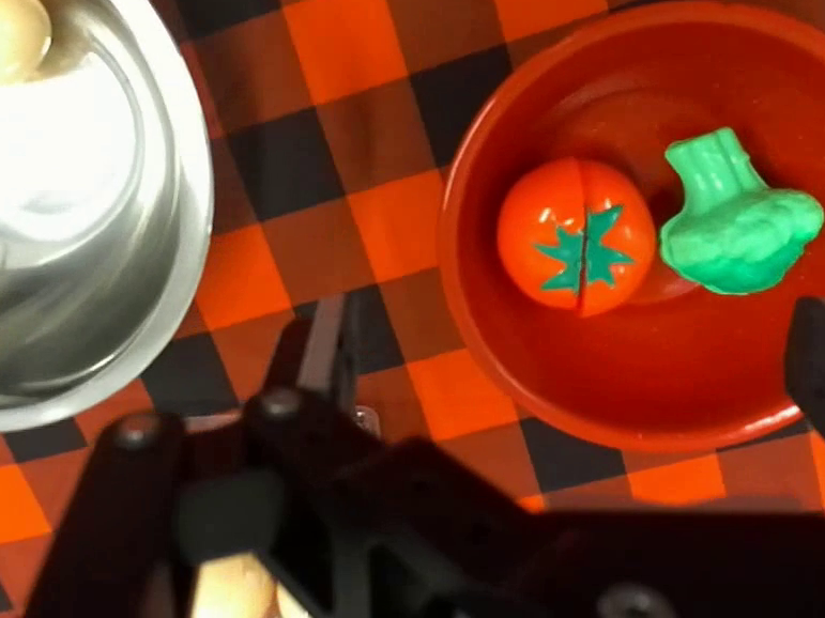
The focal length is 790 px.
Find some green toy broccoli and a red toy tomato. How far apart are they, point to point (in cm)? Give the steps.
Green toy broccoli: at (734, 216), depth ≈ 27.8 cm
Red toy tomato: at (575, 235), depth ≈ 28.3 cm
Offset in the image plane ≈ 5.6 cm
Depth offset = 28.3 - 27.8 = 0.5 cm
Total distance = √(offset in the image plane² + depth offset²) = √(5.6² + 0.5²) = 5.6 cm
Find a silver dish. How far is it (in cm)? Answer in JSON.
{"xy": [191, 266], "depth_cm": 26.6}
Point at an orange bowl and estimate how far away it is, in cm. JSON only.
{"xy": [675, 372], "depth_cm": 32.4}
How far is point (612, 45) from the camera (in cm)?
26.6
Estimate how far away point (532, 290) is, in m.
0.299
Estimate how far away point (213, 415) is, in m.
0.369
